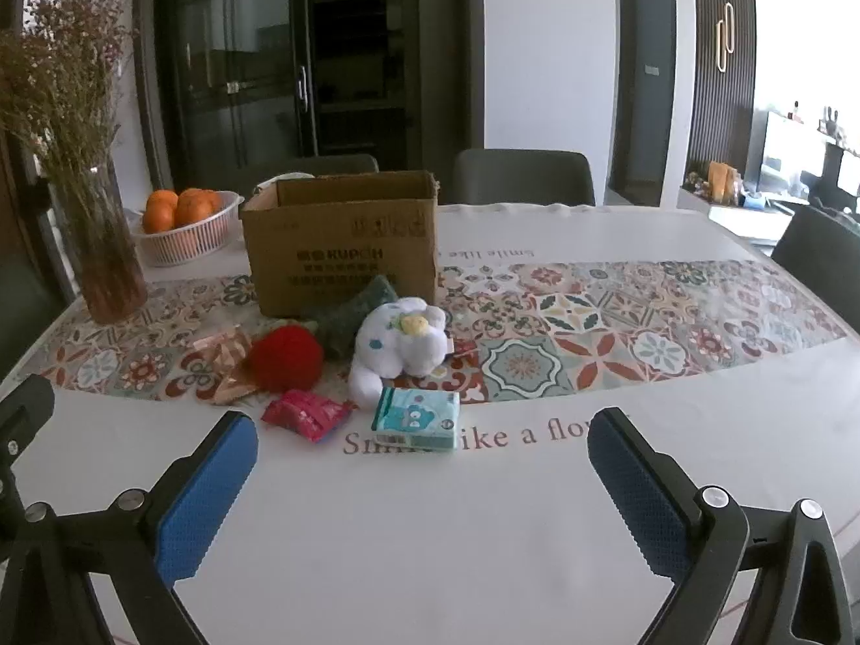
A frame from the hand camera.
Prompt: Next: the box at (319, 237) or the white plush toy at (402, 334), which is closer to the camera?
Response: white plush toy

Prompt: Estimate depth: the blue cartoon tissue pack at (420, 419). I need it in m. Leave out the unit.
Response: 0.329

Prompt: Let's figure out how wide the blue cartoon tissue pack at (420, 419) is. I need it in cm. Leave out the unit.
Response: 7.2

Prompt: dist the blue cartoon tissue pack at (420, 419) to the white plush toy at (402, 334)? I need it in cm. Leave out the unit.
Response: 9.0

